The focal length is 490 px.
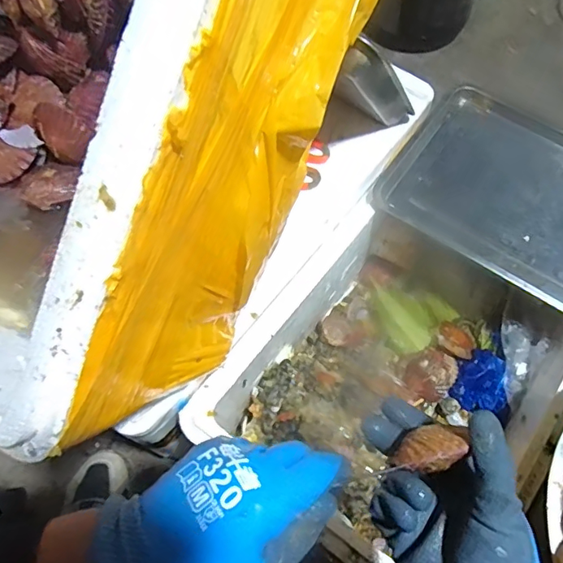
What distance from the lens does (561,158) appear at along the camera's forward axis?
0.733m

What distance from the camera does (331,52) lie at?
0.389m

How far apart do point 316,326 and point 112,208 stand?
1.829 feet

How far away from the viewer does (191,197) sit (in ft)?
1.182

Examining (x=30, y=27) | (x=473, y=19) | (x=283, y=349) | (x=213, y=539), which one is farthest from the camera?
(x=473, y=19)

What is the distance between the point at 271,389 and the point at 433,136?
1.527 feet

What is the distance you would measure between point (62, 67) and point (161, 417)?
1.318 ft

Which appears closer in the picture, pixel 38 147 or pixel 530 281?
pixel 38 147

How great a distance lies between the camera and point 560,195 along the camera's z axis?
0.706 metres

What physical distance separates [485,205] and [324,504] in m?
0.555

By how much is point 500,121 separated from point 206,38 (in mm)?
630

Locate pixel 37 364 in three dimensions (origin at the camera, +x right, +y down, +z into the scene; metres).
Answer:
(-0.161, 0.055, 0.343)

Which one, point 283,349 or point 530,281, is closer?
point 530,281

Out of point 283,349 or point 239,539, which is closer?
point 239,539

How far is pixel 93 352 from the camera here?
0.351 metres

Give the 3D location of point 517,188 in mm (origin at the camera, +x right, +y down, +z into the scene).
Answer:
(357, -141, 724)

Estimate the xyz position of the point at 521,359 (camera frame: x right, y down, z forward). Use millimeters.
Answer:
(358, 116, 707)

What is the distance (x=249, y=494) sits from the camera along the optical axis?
285 mm

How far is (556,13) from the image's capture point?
50.21 inches

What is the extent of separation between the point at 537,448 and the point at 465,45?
3.397 ft

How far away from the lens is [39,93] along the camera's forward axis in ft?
1.809

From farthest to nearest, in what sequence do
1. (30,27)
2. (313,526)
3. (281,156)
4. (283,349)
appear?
(283,349)
(30,27)
(281,156)
(313,526)

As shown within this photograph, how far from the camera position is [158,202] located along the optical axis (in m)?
0.331
